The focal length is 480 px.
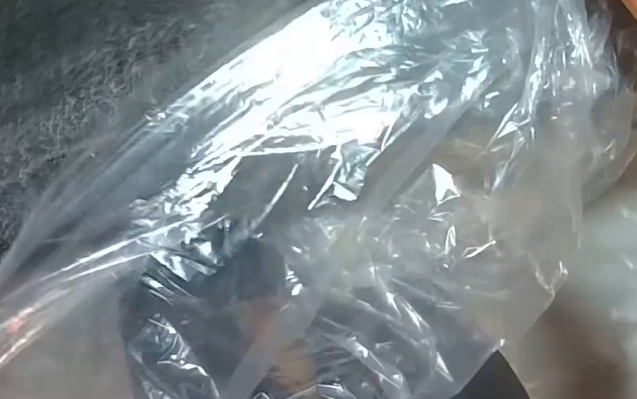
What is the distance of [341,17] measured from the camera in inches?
11.00

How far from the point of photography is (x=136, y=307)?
0.428m

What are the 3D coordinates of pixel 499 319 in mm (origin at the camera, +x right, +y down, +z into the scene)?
(147, 100, 370)

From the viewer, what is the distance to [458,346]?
0.369 m

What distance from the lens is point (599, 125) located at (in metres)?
0.294

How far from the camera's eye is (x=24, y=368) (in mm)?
541

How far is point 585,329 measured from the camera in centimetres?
73.7

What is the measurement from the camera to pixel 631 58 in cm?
28.0

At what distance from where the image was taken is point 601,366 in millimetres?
684

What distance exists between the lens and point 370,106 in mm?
277
